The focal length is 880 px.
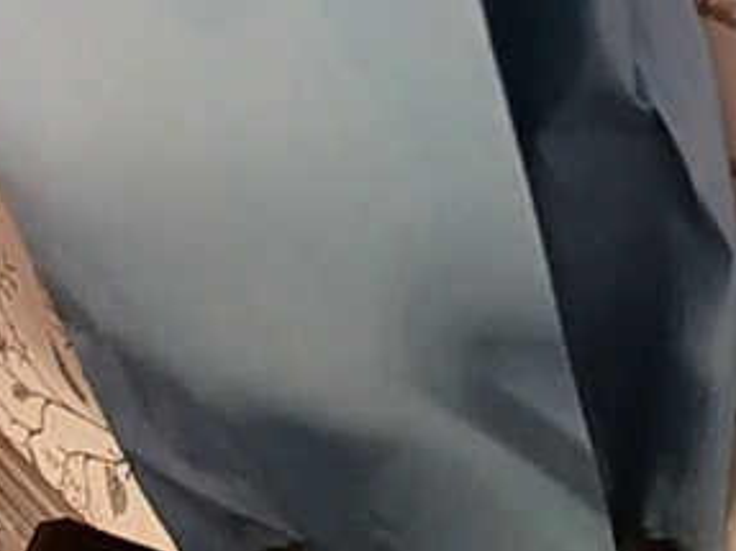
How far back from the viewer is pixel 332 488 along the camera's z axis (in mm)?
152

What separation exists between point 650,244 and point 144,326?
9.3 centimetres

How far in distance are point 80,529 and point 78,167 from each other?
0.264 feet

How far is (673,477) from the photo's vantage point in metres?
0.112

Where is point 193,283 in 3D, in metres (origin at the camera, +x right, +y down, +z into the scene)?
(-0.029, 0.002, 0.142)

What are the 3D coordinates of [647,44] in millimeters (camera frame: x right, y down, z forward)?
(31, -25, 91)

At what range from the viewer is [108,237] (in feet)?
0.487

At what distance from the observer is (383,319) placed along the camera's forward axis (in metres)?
0.125

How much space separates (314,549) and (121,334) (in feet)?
0.179

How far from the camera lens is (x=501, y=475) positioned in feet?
0.418

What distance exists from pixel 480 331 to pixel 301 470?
5.4 centimetres

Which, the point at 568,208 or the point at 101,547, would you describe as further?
the point at 101,547

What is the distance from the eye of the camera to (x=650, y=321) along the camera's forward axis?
0.106 m

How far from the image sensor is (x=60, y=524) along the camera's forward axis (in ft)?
0.581

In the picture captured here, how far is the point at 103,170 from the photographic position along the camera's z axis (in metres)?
0.141

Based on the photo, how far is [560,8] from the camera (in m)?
0.095

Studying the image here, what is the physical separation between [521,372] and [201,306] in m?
0.056

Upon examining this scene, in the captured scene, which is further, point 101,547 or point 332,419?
point 101,547

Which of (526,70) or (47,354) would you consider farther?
(47,354)

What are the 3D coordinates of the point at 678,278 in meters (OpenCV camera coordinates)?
(0.037, 0.001, 0.101)

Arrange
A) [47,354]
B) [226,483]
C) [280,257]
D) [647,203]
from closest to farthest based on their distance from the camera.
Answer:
[647,203] → [280,257] → [226,483] → [47,354]

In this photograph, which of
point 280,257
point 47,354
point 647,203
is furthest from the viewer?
point 47,354

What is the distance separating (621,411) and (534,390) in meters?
0.012
